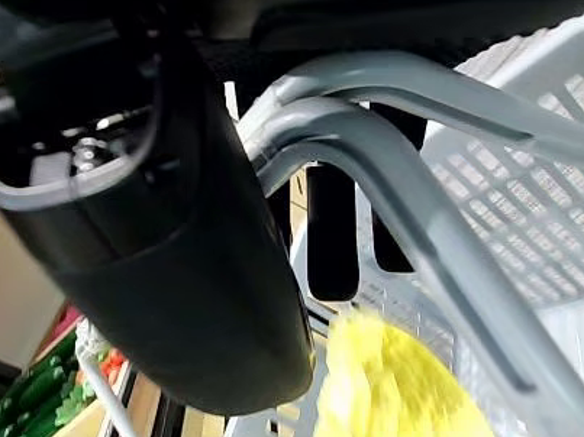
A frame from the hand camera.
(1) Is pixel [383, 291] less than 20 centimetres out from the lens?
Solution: no
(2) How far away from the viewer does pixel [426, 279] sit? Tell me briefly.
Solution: Pixel [426, 279] has a depth from the camera of 7.5 centimetres.
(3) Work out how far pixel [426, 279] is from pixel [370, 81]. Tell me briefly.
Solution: Going straight from pixel [426, 279] to pixel [370, 81] covers 3.5 centimetres.
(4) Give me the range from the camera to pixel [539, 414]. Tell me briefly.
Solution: Along the camera's viewing axis, pixel [539, 414] is 7.3 centimetres out.
